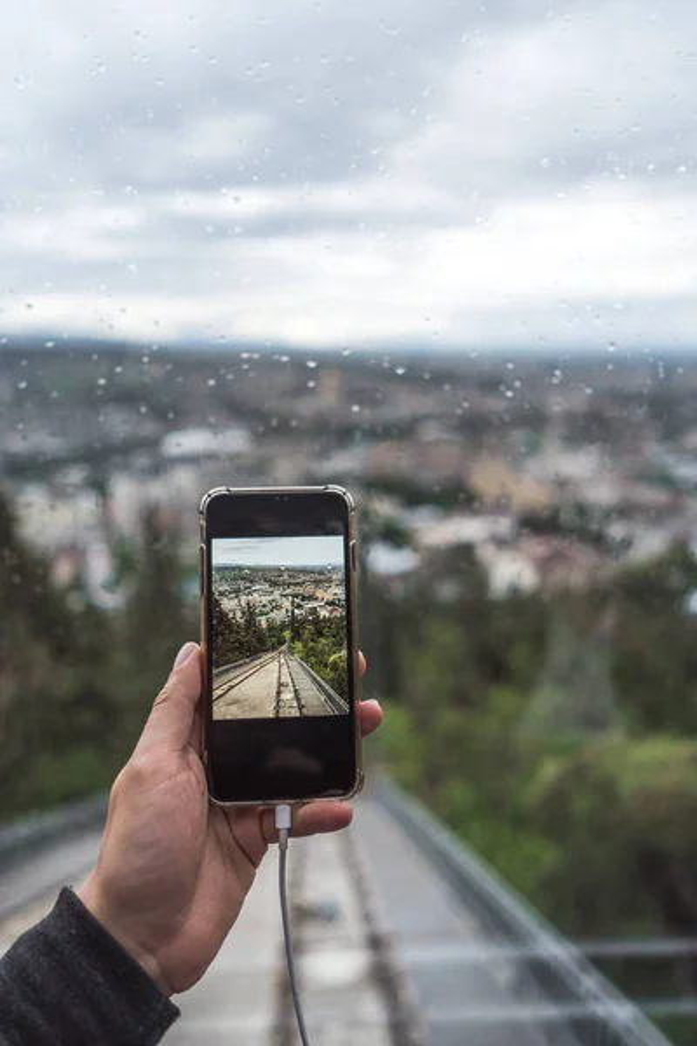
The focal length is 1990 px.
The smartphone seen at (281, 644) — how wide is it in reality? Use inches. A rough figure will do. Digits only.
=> 3
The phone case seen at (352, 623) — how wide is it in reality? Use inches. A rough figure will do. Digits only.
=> 3
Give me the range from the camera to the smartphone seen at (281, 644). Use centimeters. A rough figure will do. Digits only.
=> 92
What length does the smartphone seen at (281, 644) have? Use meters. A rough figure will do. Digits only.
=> 0.14
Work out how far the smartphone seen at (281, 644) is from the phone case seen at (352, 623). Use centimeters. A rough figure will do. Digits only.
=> 3
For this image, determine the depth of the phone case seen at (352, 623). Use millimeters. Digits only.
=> 922
